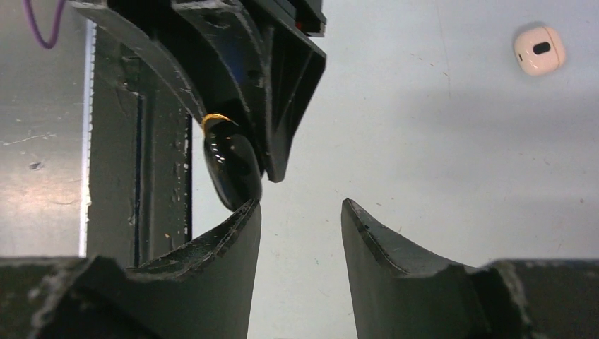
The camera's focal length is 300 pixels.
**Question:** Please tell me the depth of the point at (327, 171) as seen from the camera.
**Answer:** That's 14.1 in.

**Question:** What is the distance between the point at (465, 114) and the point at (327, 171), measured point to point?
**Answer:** Best guess: 7.0 in.

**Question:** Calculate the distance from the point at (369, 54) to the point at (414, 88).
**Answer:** Looks like 2.7 in.

